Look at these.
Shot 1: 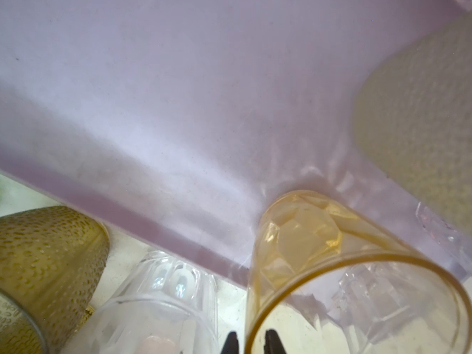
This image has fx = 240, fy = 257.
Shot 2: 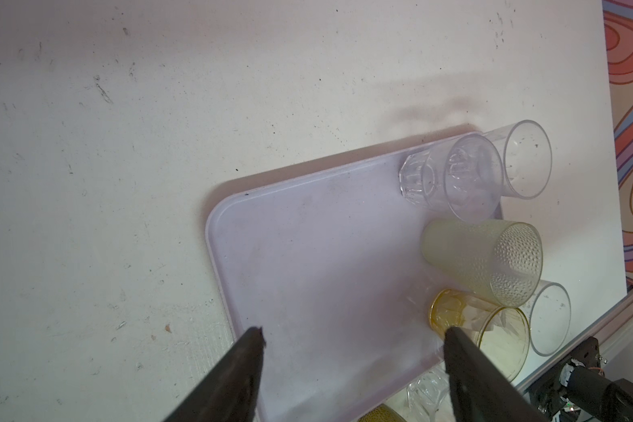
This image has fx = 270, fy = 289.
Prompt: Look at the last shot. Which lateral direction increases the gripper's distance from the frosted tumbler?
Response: Left.

